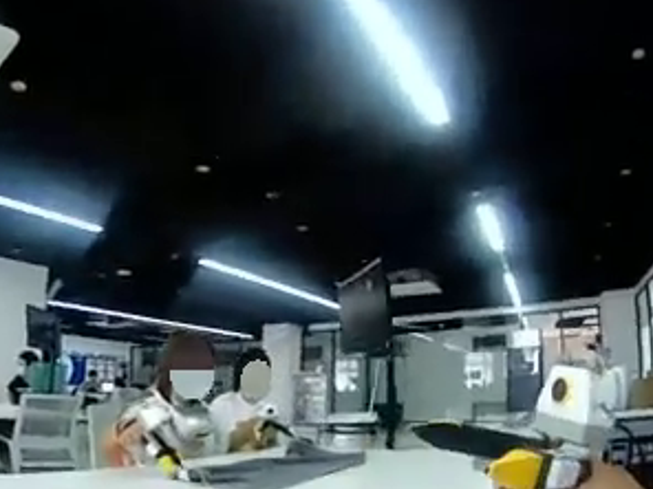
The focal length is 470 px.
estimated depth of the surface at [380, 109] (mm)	2978
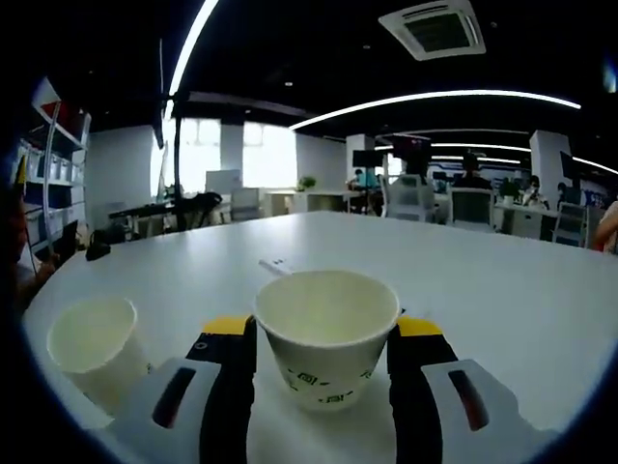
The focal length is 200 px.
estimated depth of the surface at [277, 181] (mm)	5638
